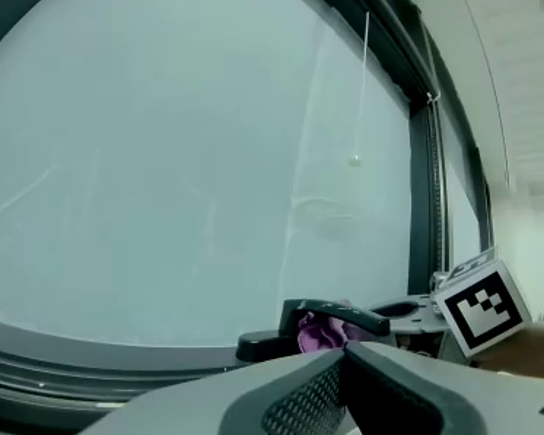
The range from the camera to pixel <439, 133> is 51 centimetres.
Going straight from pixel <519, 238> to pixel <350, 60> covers 300 centimetres.
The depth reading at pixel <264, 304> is 25 centimetres.
